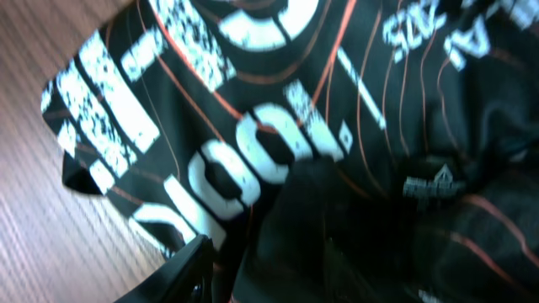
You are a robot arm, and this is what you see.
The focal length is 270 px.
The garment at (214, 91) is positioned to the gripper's left.
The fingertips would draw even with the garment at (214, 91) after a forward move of 22 mm.
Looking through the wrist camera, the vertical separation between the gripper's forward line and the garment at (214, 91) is 51 mm up.
